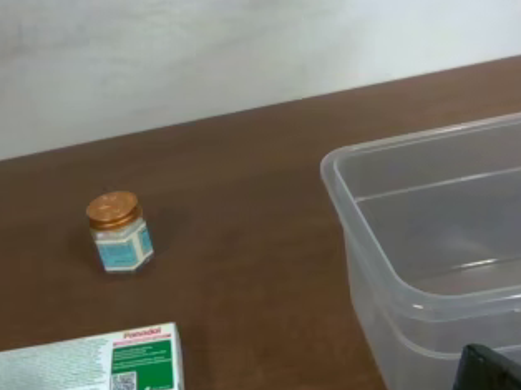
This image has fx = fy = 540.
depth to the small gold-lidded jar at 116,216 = 389mm
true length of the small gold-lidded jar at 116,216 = 61mm
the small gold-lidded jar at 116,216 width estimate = 37mm
